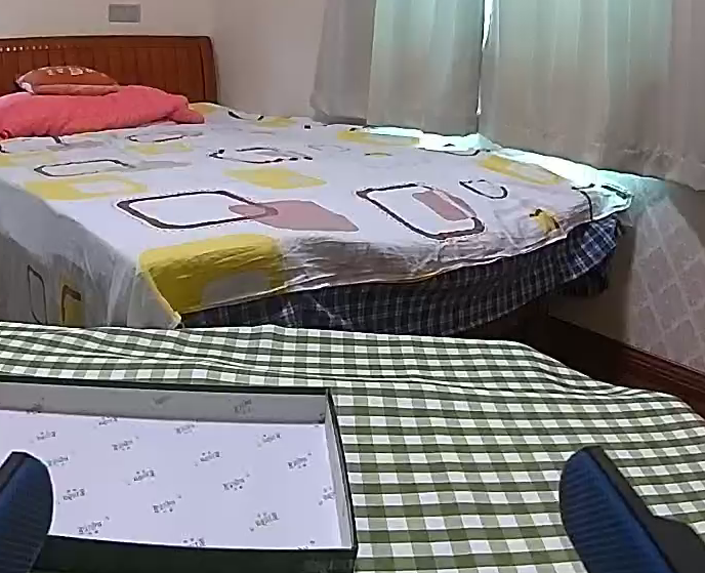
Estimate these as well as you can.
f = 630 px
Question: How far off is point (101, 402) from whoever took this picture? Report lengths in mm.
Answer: About 536 mm

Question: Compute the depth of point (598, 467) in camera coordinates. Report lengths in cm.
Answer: About 10.2 cm

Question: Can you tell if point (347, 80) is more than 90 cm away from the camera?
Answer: Yes

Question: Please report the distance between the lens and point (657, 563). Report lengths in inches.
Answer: About 3.1 in

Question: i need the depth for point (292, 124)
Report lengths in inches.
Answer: About 95.9 in

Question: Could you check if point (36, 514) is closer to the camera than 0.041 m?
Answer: No

